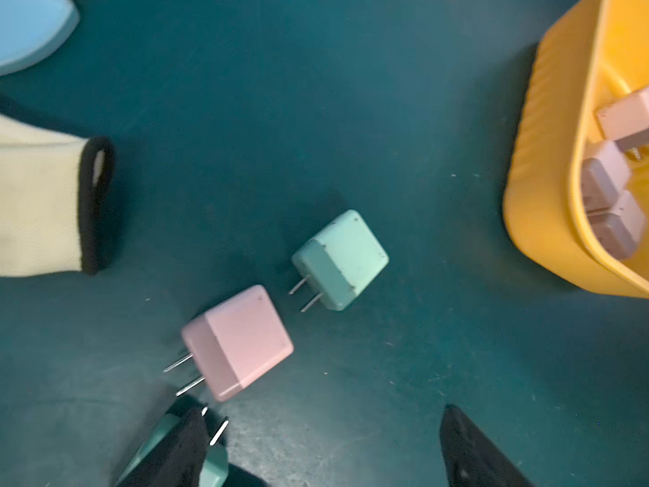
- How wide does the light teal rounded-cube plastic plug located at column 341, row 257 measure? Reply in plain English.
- The estimated width of the light teal rounded-cube plastic plug located at column 341, row 257 is 4.7 cm.
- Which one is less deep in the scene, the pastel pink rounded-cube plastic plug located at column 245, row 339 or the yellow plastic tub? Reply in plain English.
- Of the pastel pink rounded-cube plastic plug located at column 245, row 339 and the yellow plastic tub, the camera is closer to the pastel pink rounded-cube plastic plug.
